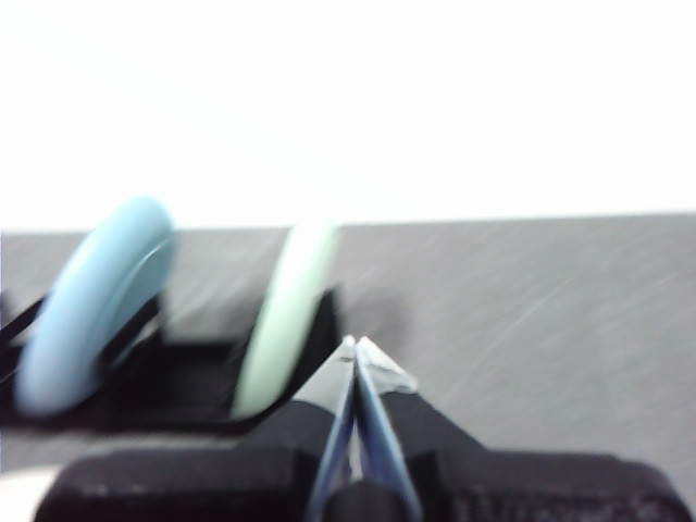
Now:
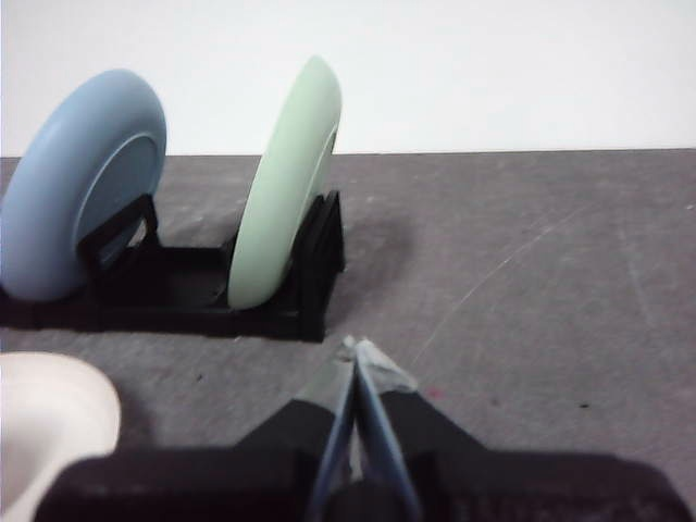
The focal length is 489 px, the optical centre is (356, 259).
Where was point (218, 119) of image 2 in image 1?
[217, 196]
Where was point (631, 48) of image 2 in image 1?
[601, 126]
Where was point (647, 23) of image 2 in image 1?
[615, 103]
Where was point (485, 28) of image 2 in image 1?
[465, 112]
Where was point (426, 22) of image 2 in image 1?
[411, 107]
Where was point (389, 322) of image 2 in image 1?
hidden
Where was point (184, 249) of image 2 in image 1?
[192, 341]
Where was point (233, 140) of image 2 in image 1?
[232, 215]
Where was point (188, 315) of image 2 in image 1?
[201, 415]
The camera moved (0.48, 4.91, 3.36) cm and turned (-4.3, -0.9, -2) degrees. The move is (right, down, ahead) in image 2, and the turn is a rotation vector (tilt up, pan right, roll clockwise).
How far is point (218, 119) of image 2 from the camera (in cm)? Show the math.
Match in image 1: (217, 196)
Lens distortion: small
Corrected for the turn = (217, 196) rotated by (4.3, 0.9, 2) degrees = (226, 154)
Parallax in y = 154 - 119 = 35 px
Pixels from centre = 154 - 259 = -105 px
Depth = (focal length × move down - pixels from centre × move ahead) / parallax = (489 × 4.91 - (-105) × 3.36) / 35 = (2400.99 - (-352.8)) / 35 = 2753.79 / 35 = 78.7 cm
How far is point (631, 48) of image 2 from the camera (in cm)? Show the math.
Match in image 1: (601, 126)
Lens distortion: small
Corrected for the turn = (601, 126) rotated by (4.3, 0.9, 2) degrees = (622, 94)
Parallax in y = 94 - 48 = 46 px
Pixels from centre = 94 - 259 = -165 px
Depth = (focal length × move down - pixels from centre × move ahead) / parallax = (489 × 4.91 - (-165) × 3.36) / 46 = (2400.99 - (-554.4)) / 46 = 2955.39 / 46 = 64.2 cm
